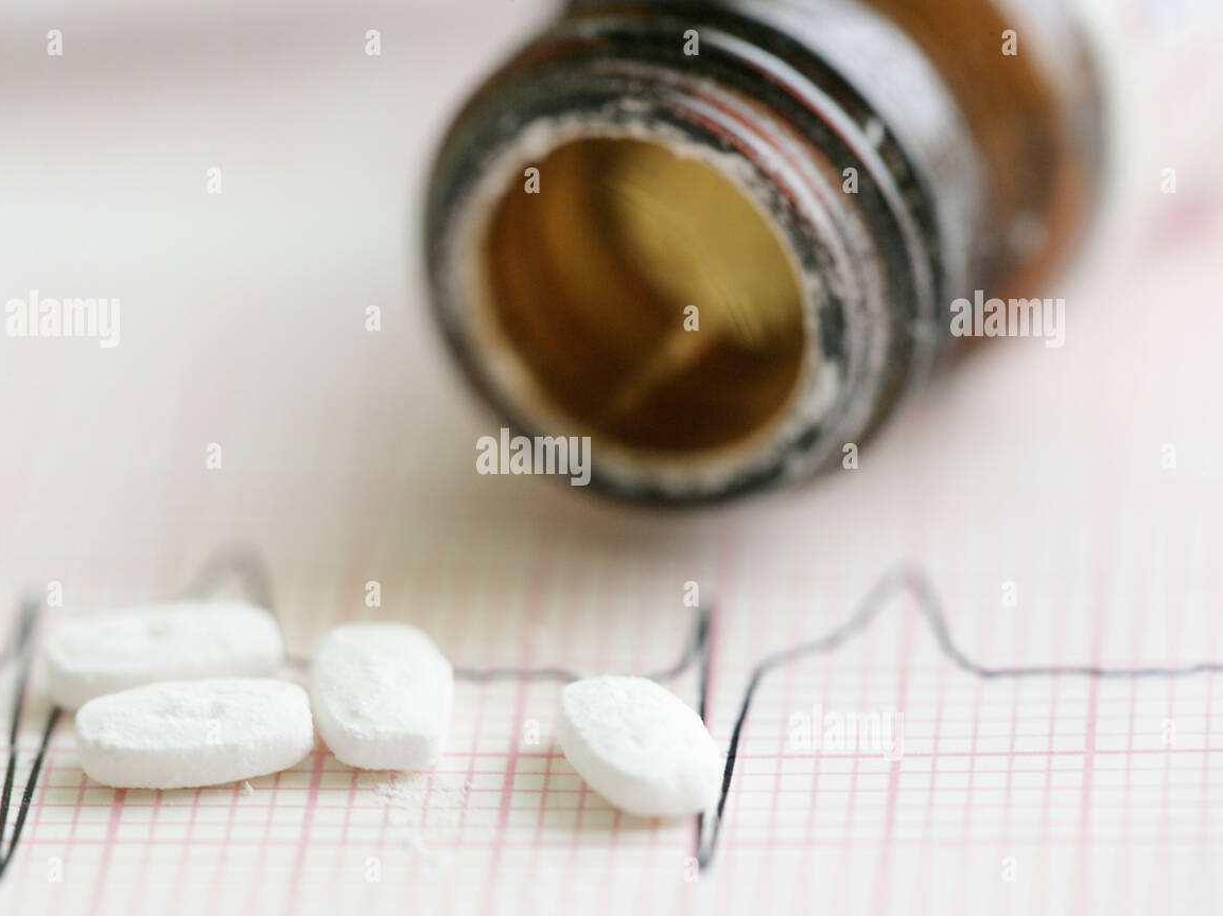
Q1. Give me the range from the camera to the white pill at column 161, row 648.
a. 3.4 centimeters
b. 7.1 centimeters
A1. b

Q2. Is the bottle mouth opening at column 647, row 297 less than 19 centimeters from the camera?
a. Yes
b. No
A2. a

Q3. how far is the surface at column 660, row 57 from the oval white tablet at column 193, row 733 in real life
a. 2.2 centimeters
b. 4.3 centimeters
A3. a

